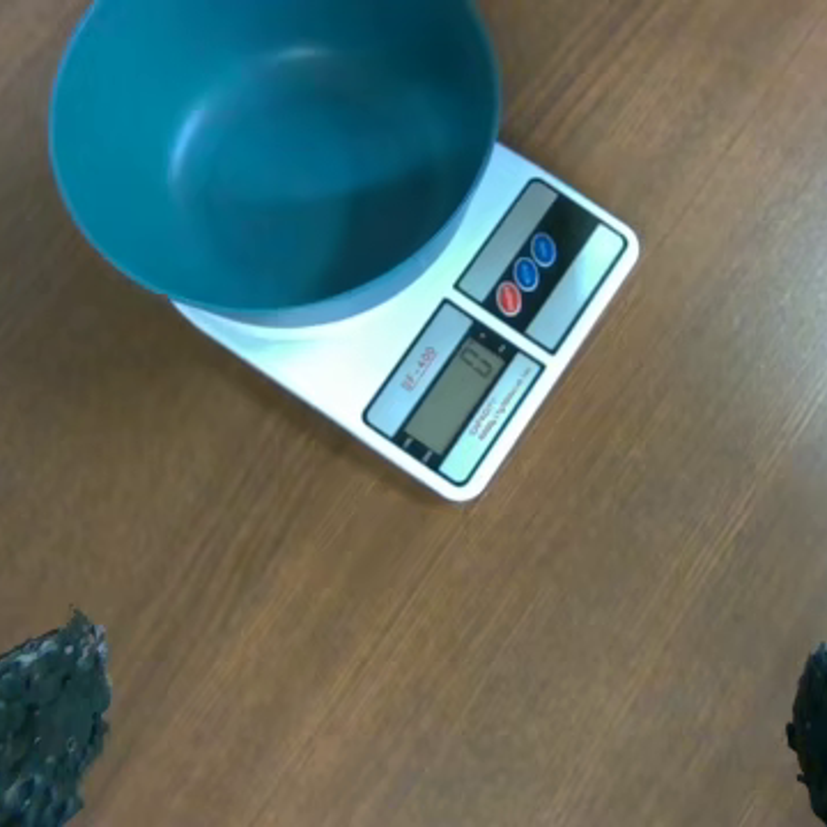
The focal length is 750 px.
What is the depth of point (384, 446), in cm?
33.0
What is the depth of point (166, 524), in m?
0.346
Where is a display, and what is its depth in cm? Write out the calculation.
Position in the image: (458, 389)
Edges: (423, 443), (486, 350)
Size in the image = √((486 − 423)² + (443 − 350)²) = 112 px
Actual size ≈ 5.1 cm
Distance = focal length × actual size ÷ size in the image = 750 × 5.1 ÷ 112 = 34.2 cm
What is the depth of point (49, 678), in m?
0.082
